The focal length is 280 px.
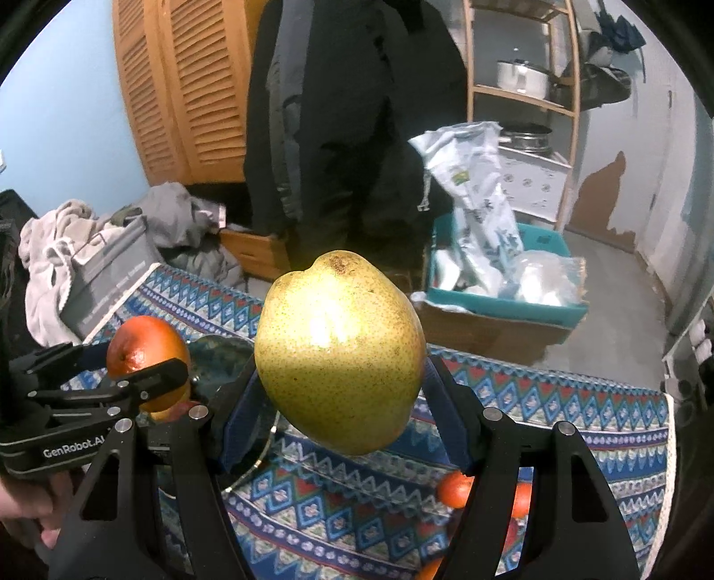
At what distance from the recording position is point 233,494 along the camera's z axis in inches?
9.44

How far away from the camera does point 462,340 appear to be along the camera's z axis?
1.765 feet

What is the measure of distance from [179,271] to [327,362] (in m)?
0.596

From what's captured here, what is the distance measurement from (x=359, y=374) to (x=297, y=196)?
57.7 centimetres

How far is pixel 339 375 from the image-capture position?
8.2 cm

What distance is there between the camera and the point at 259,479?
25.1 cm

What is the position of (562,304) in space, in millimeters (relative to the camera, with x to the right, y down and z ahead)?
(429, 32, 421)

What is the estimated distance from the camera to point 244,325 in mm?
431

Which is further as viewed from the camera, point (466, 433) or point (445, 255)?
point (445, 255)

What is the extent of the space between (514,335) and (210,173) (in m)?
0.981

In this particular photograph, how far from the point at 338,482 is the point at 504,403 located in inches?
8.87

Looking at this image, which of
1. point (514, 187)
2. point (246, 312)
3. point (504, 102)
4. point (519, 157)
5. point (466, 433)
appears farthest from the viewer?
point (504, 102)

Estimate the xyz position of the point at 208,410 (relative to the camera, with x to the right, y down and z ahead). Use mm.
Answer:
(-43, 38, 73)

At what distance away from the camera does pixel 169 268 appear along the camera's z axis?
1.815 ft

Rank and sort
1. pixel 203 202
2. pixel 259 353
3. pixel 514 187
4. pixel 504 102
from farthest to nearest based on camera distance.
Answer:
pixel 203 202, pixel 504 102, pixel 514 187, pixel 259 353

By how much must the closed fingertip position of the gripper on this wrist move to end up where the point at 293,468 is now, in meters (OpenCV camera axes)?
(-0.056, 0.157, 0.118)

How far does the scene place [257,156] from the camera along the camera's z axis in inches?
23.25

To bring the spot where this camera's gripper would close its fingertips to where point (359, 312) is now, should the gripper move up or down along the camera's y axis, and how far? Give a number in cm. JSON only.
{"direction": "up", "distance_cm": 2.9}

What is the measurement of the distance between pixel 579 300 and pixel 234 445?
1.899 feet

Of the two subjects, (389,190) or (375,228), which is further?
(375,228)

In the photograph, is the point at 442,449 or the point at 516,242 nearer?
the point at 442,449

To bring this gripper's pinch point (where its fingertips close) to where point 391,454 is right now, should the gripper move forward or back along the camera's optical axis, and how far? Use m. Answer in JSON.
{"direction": "forward", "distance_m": 0.141}

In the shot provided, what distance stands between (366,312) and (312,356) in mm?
22

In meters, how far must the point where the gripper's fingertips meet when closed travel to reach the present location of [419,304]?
0.419

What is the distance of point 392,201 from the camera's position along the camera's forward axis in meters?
0.602

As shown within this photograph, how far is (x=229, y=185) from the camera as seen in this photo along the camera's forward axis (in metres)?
0.969

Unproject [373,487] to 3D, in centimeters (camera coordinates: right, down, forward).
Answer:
(3.1, 21.7, 24.2)
